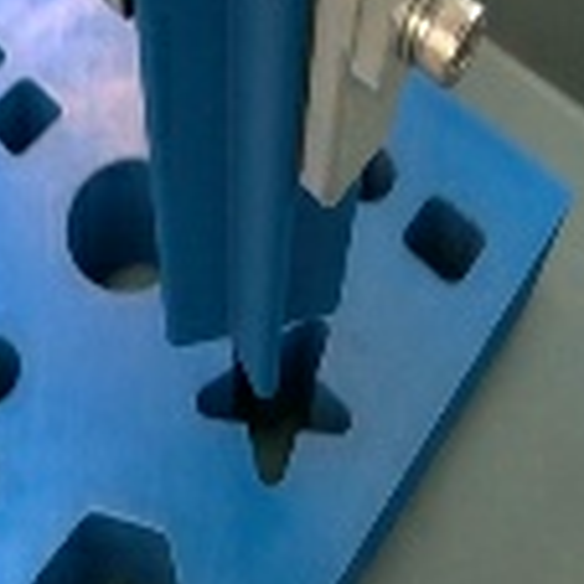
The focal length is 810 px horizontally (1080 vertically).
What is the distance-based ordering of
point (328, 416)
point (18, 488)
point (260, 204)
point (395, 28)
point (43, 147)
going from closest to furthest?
1. point (395, 28)
2. point (260, 204)
3. point (18, 488)
4. point (328, 416)
5. point (43, 147)

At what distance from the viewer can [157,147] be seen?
0.142m

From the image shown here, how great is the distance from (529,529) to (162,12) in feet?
0.730

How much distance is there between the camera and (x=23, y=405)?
0.241 meters

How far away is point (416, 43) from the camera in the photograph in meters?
0.108

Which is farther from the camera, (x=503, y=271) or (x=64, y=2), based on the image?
(x=64, y=2)

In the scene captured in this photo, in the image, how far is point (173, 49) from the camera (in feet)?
0.417

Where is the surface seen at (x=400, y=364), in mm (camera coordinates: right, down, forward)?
(33, 17, 259)

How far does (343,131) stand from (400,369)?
144 millimetres

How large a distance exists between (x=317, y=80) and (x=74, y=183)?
0.178 m

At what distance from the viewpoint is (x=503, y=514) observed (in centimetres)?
29.8

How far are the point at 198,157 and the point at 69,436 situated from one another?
0.118m

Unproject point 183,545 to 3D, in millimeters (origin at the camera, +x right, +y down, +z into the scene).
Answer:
(-31, 53, 228)

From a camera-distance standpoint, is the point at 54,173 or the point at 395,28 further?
the point at 54,173

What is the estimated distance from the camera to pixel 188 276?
16.6 cm

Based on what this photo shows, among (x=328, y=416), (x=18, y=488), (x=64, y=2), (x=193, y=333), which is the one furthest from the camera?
(x=64, y=2)

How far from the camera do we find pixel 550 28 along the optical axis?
37.1 centimetres

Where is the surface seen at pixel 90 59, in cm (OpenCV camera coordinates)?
(-7.8, -6.8, 30.3)

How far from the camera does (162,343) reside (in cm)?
25.4

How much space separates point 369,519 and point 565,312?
0.450 feet

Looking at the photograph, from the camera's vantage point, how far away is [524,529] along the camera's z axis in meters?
0.296

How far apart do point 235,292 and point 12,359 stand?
0.380 ft

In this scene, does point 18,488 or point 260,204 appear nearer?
point 260,204
